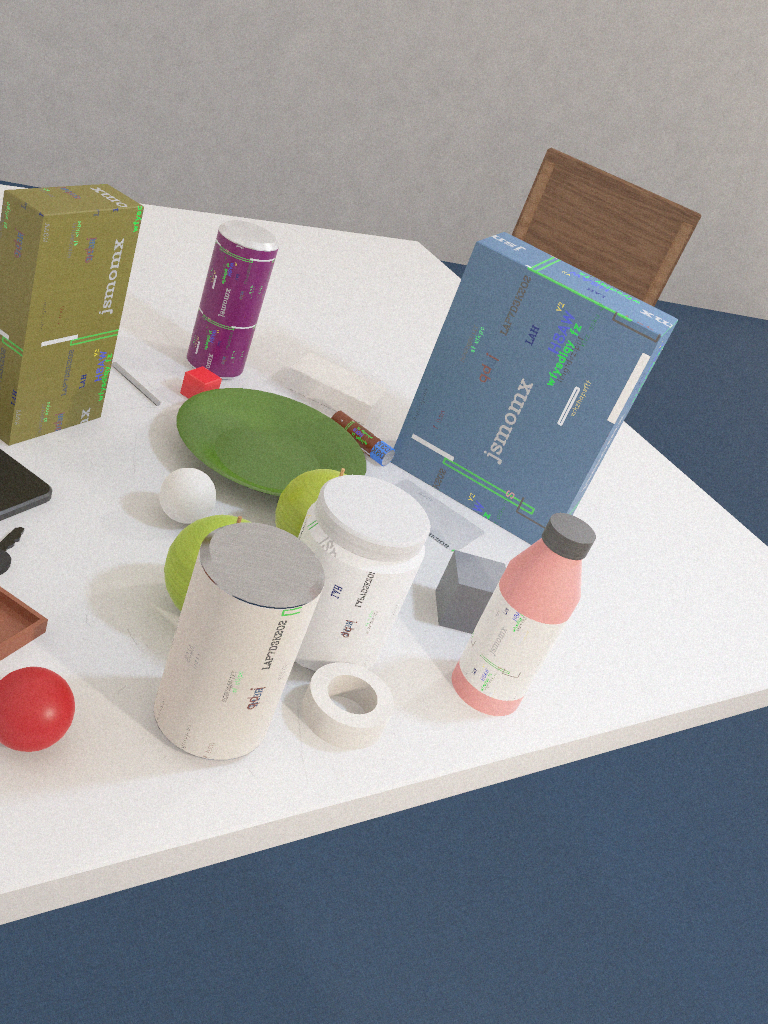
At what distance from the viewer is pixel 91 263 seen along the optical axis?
26.60 inches

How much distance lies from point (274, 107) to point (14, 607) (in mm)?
3358

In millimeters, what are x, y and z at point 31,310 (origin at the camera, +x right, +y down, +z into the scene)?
(-235, -134, 654)

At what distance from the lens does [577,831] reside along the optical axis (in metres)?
1.803

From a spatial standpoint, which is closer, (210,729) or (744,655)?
(210,729)

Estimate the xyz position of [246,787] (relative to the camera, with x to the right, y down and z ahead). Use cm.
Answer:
(-7.5, 15.0, 53.5)

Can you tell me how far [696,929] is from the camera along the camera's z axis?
170.9 cm

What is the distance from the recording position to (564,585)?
59.7 cm

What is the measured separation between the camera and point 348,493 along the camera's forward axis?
59.8 centimetres

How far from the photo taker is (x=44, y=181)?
3.416m

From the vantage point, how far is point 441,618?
706 millimetres

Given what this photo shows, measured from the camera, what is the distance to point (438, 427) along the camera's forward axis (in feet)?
2.762

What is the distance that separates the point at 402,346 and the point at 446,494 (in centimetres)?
29.3

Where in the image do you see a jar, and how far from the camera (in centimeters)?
(360, 567), 57.4 centimeters

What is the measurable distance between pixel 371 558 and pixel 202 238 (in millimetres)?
714

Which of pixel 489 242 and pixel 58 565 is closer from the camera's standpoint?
pixel 58 565

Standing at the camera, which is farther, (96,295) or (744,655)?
(744,655)

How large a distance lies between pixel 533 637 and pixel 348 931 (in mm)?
1041
